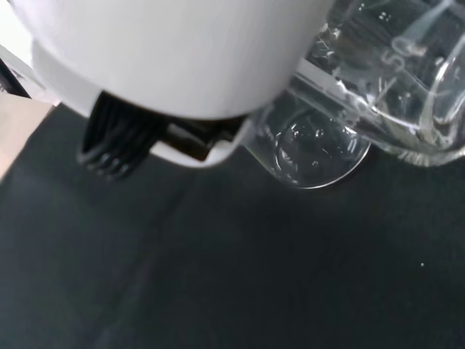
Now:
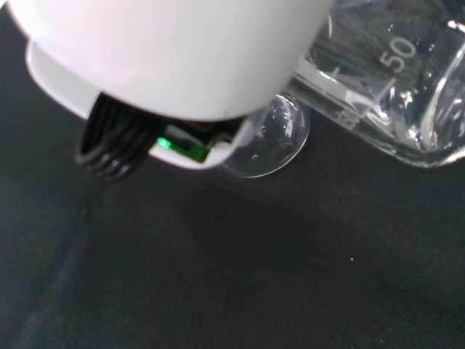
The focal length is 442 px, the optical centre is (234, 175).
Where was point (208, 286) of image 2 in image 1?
[266, 295]
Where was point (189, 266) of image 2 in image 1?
[249, 275]
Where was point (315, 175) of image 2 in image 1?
[378, 184]
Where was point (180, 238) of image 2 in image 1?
[241, 248]
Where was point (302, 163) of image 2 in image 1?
[364, 173]
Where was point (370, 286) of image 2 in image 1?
[437, 296]
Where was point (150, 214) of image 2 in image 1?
[213, 225]
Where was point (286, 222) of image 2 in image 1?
[347, 231]
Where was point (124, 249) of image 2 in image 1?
[188, 259]
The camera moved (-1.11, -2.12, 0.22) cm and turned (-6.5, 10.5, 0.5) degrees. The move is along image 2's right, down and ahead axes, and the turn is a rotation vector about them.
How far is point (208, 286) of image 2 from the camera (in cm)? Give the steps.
Same point in image 1: (266, 295)
Lens distortion: small
With the camera's turn undone = (266, 295) rotated by (6.5, -10.5, -0.5) degrees = (186, 243)
Shift in y = 243 - 286 = -43 px
Pixels from centre = 243 - 175 = 68 px
Depth = (focal length × move down - pixels from centre × move ahead) / shift = (442 × (-2.12) - 68 × 0.22) / (-43) = (-937.04 - 14.96) / (-43) = -952 / (-43) = 22.1 cm
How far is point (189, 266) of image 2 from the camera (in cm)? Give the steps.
Same point in image 1: (249, 275)
Lens distortion: small
With the camera's turn undone = (249, 275) rotated by (6.5, -10.5, -0.5) degrees = (169, 224)
Shift in y = 224 - 266 = -42 px
Pixels from centre = 224 - 175 = 49 px
Depth = (focal length × move down - pixels from centre × move ahead) / shift = (442 × (-2.12) - 49 × 0.22) / (-42) = (-937.04 - 10.78) / (-42) = -947.82 / (-42) = 22.6 cm
